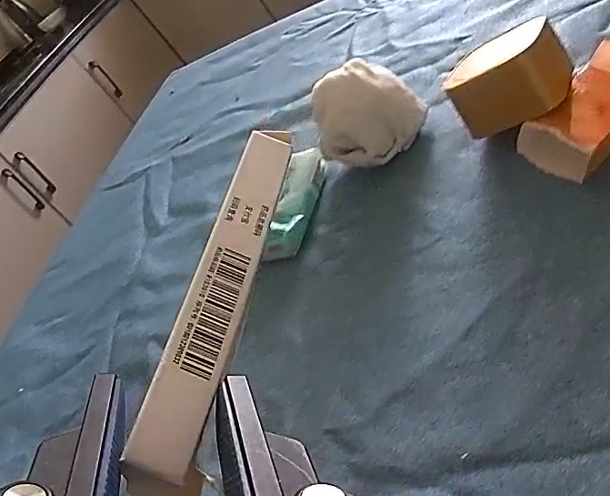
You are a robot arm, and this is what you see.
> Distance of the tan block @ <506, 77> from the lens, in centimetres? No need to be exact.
Roughly 25 centimetres from the viewpoint.
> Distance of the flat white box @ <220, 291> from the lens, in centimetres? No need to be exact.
Roughly 13 centimetres from the viewpoint.
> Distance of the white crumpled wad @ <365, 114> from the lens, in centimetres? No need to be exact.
Roughly 31 centimetres from the viewpoint.
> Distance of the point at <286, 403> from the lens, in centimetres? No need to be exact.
Roughly 25 centimetres from the viewpoint.
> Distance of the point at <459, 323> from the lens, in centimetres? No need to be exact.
Roughly 23 centimetres from the viewpoint.
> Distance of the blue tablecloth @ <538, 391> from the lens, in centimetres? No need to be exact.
Roughly 19 centimetres from the viewpoint.
